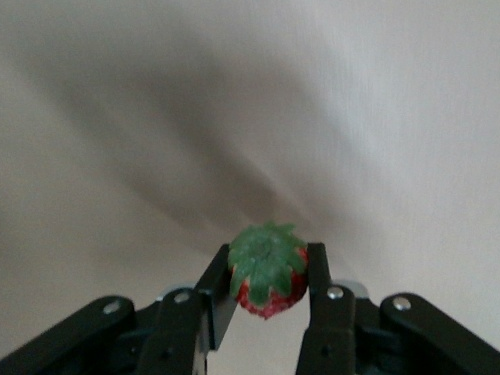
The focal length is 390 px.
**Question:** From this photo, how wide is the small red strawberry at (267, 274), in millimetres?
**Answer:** 25 millimetres

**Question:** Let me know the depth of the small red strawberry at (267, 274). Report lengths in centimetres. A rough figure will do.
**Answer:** 12 centimetres

